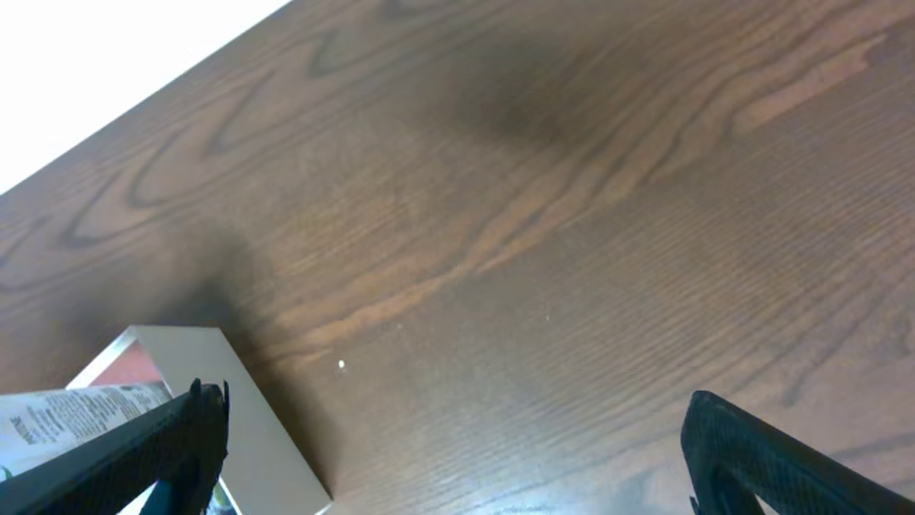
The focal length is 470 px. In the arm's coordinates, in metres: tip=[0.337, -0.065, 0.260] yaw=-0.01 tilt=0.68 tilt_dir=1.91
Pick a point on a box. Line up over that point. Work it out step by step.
Box: pixel (173, 355)
Spot straight below the gripper: (549, 372)
Gap right in the image ≈ -0.280 m
Gap up in the image ≈ 0.009 m
Image right, in the arm's axes = (cos(yaw), sin(yaw)) = (cos(-0.01), sin(-0.01)) = (1.000, -0.010)
Image up, in the arm's axes = (-sin(yaw), cos(yaw)) = (0.010, 1.000)
Move = gap right × image right + gap up × image up = -0.280 × (1.000, -0.010) + 0.009 × (0.010, 1.000) = (-0.280, 0.012) m
New position = tip + move = (0.337, -0.065) + (-0.280, 0.012) = (0.057, -0.053) m
Length of the move = √((-0.280)² + 0.012²) = 0.280 m
Lined up already (within 0.02 m)? 0.280 ≥ 0.02, so no
